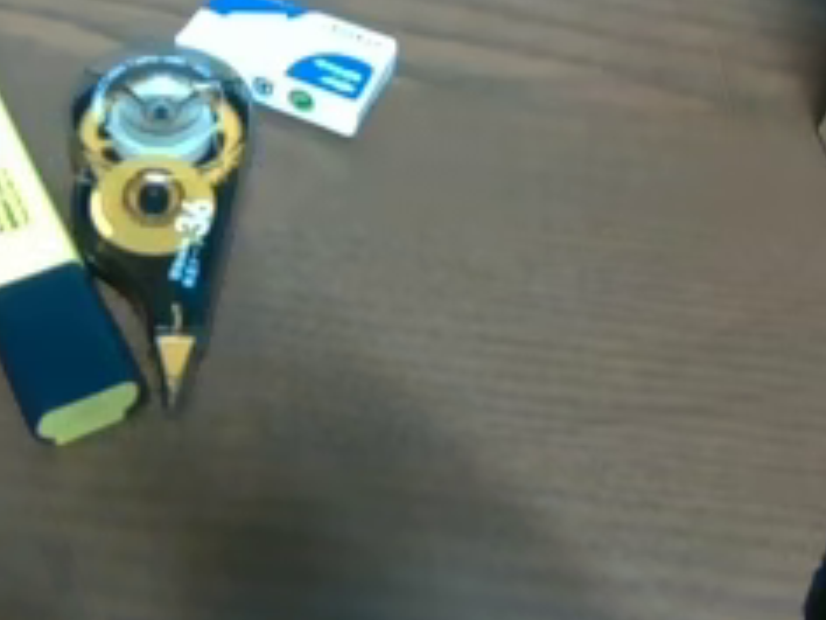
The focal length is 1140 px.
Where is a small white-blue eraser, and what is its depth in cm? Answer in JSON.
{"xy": [316, 61], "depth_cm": 30.1}
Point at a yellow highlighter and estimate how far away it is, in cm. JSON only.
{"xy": [68, 362], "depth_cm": 23.5}
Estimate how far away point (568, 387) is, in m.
0.257
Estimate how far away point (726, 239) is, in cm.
28.9
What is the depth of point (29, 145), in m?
0.292
